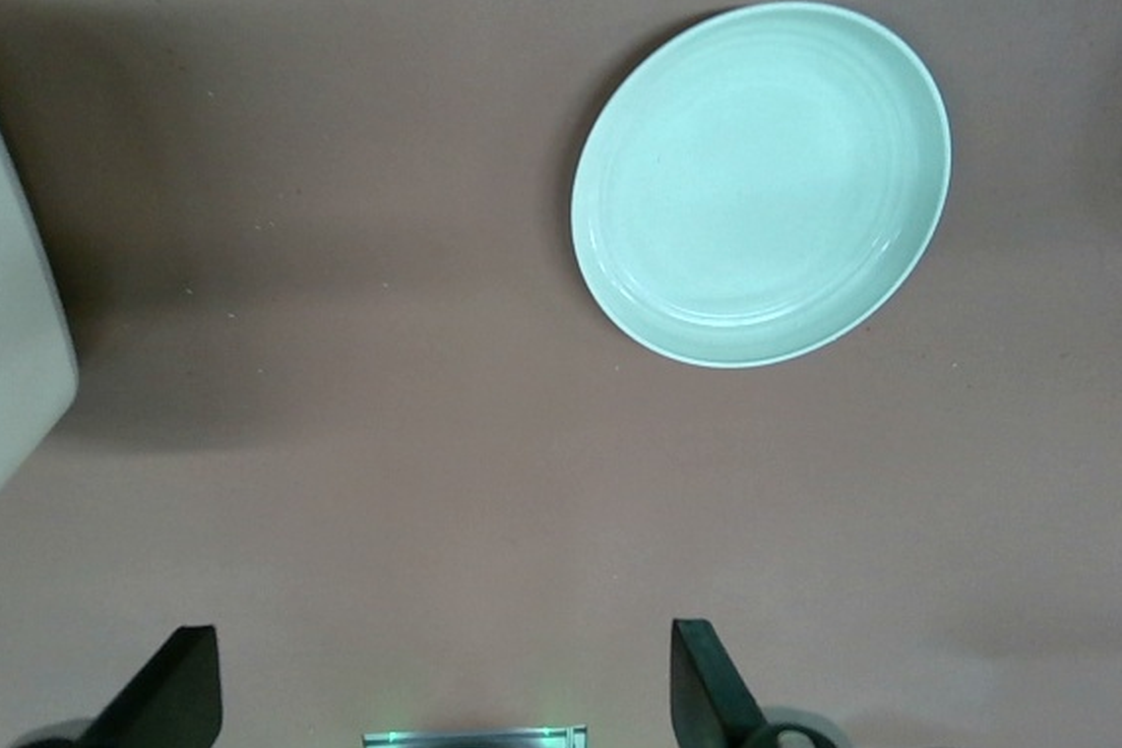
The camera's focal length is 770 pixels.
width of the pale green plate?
198 mm wide.
